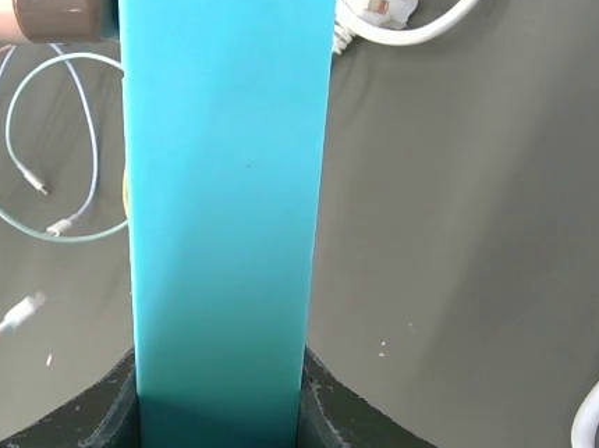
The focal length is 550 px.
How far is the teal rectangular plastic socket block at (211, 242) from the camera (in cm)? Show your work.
Physical span: about 3.0 cm
Endpoints: (130, 242), (314, 242)
Span in pixels = 314 - 130 = 184 px
Depth = focal length * physical span / span in pixels = 550 * 3.0 / 184 = 9.0 cm
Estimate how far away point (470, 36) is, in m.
0.255
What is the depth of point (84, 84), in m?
0.424
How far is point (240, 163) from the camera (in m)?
0.085
